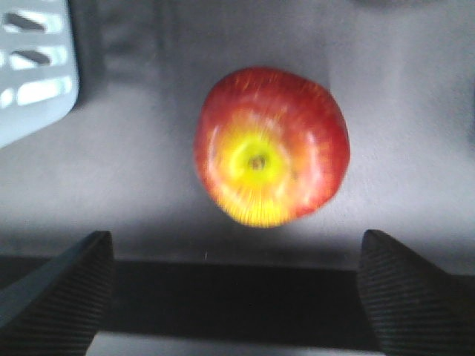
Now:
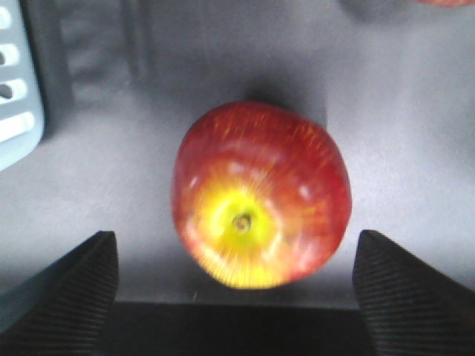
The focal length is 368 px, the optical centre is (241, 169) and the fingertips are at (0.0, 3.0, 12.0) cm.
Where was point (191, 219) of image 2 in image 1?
[213, 159]
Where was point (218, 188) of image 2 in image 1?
[238, 132]
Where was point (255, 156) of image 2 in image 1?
[269, 105]
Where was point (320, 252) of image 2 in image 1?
[323, 189]
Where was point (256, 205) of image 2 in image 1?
[269, 147]
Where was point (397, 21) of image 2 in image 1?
[393, 4]
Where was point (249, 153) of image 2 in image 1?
[264, 102]
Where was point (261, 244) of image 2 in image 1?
[272, 181]
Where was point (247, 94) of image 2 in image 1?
[261, 65]
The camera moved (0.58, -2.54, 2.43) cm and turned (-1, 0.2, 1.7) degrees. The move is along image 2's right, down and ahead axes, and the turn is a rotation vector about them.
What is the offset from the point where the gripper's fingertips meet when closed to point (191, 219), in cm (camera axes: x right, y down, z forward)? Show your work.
Match in image 1: (213, 159)
Lens distortion: small
Corrected for the turn = (213, 159) rotated by (1, -0.2, -1.7) degrees = (211, 153)
Parallax in y = 153 - 219 = -66 px
Pixels from centre = 153 - 169 = -16 px
Depth = (focal length * move down - pixels from centre * move ahead) / parallax = (368 * (-2.54) - (-16) * 2.43) / (-66) = (-934.72 - (-38.88)) / (-66) = -895.84 / (-66) = 13.6 cm
Right of the camera = (x - centre x) * depth / focal length = (191 - 241) * 13.6 / 368 = -1.8 cm
Down from the camera = (y - centre y) * depth / focal length = (219 - 169) * 13.6 / 368 = 1.8 cm
From the fingertips = (right, down, depth) - fingertips = (-1.8, 1.8, 13.6) - (0.0, 3.0, 12.0) = (-1.8, -1.2, 1.6) cm
Is that point where the fingertips would close? no
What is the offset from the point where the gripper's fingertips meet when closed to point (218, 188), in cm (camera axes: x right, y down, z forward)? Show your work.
Match in image 1: (238, 132)
Lens distortion: small
Corrected for the turn = (238, 132) rotated by (1, -0.2, -1.7) degrees = (236, 126)
Parallax in y = 126 - 188 = -62 px
Pixels from centre = 126 - 169 = -43 px
Depth = (focal length * move down - pixels from centre * move ahead) / parallax = (368 * (-2.54) - (-43) * 2.43) / (-62) = (-934.72 - (-104.49)) / (-62) = -830.23 / (-62) = 13.4 cm
Right of the camera = (x - centre x) * depth / focal length = (218 - 241) * 13.4 / 368 = -0.8 cm
Down from the camera = (y - centre y) * depth / focal length = (188 - 169) * 13.4 / 368 = 0.7 cm
From the fingertips = (right, down, depth) - fingertips = (-0.8, 0.7, 13.4) - (0.0, 3.0, 12.0) = (-0.8, -2.3, 1.4) cm
Is that point where the fingertips would close? no
